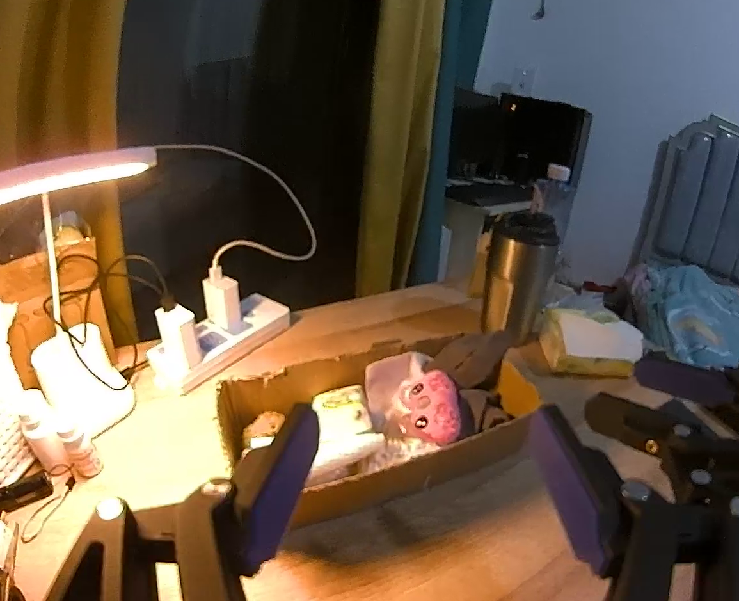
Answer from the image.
Quick one: depth of the pink plush toy near (436, 404) in cm?

33.2 centimetres

Is the bed near (738, 309) or the shallow cardboard box near (425, 469) the nearer one?

the shallow cardboard box

Under 76 centimetres from the camera, pixel (599, 349)?

yes

What's the distance to pixel (151, 453) from the camera position in cm?

31.1 centimetres

How big is the depth gap between pixel (84, 285) and pixel (729, 383) in cm?

22.7 centimetres

